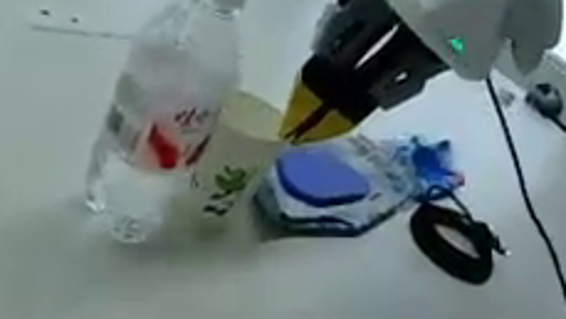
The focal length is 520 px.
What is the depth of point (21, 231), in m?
0.285
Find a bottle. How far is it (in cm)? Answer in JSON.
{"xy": [181, 70], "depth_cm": 26.4}
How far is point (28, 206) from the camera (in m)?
0.305
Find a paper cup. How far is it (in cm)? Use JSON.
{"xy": [248, 137], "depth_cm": 32.3}
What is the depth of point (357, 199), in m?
0.470
